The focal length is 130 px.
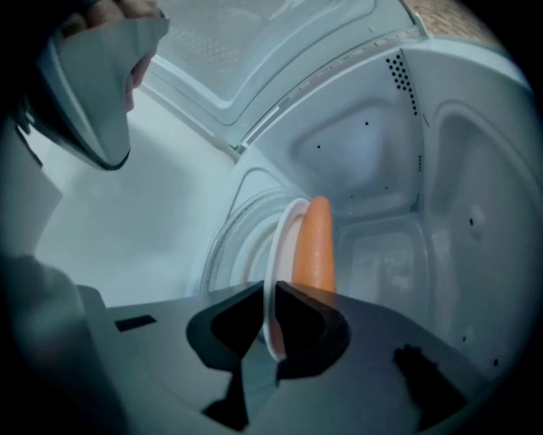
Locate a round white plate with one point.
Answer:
(274, 254)

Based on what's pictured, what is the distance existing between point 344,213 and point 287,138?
0.625 ft

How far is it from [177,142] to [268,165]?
4.43 inches

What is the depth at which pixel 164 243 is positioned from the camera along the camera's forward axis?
0.315ft

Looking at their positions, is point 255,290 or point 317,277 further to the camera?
point 317,277

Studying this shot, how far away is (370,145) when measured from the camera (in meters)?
0.122

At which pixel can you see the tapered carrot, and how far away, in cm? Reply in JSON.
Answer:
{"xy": [313, 247], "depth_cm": 11.8}

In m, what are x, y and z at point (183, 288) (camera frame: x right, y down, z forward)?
(-0.081, 0.066, 0.095)

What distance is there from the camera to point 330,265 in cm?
11.2

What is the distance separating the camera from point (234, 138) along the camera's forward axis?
0.463 feet

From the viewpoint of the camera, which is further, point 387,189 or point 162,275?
point 387,189

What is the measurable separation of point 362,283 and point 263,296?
0.736 ft

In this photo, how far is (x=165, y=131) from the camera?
10.5 centimetres

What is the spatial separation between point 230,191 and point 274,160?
7.3cm

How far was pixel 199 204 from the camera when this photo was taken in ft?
0.416

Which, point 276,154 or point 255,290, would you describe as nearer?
point 255,290

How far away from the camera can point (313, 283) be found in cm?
10.4

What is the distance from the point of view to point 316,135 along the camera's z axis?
12.6cm

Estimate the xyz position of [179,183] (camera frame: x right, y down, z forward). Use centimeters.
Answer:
(-9.7, -3.5, 11.6)
